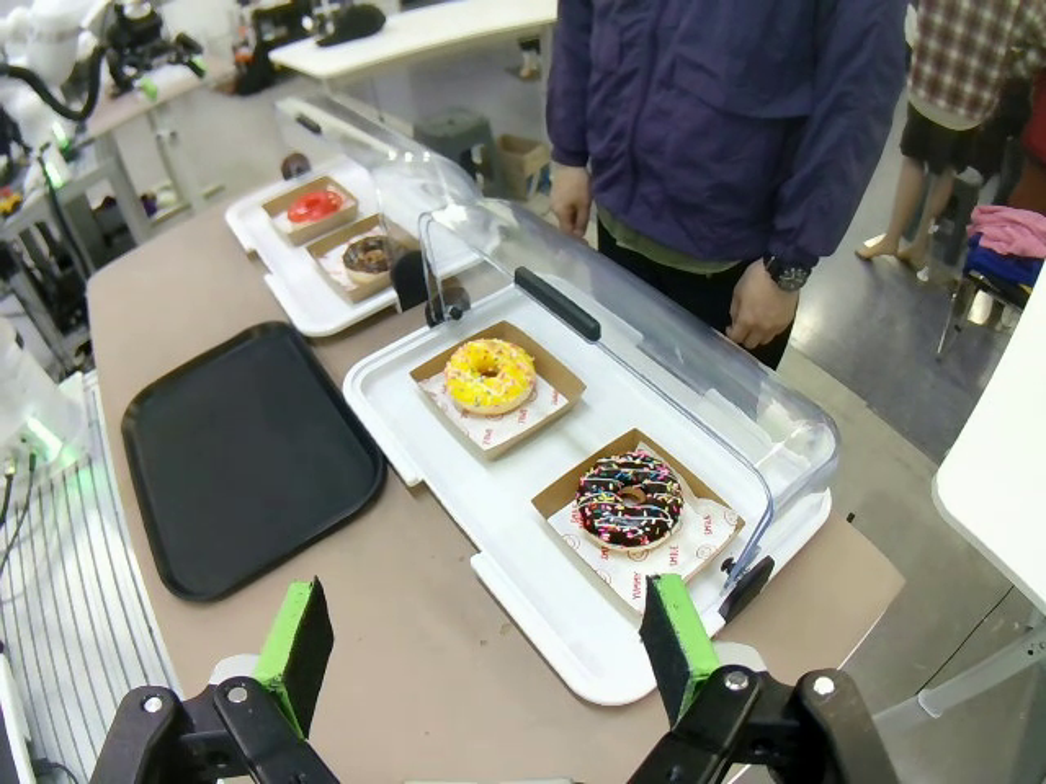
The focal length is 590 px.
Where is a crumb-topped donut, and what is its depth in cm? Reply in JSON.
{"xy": [492, 376], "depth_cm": 61.4}
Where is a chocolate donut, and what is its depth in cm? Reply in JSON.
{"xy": [630, 494], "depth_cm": 49.7}
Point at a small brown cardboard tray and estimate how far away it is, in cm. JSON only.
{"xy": [492, 433], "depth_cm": 58.8}
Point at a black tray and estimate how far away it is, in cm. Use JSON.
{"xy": [252, 458], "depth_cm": 59.6}
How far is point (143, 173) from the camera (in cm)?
288.7
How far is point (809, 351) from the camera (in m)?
1.779
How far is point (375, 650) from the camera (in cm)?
45.6
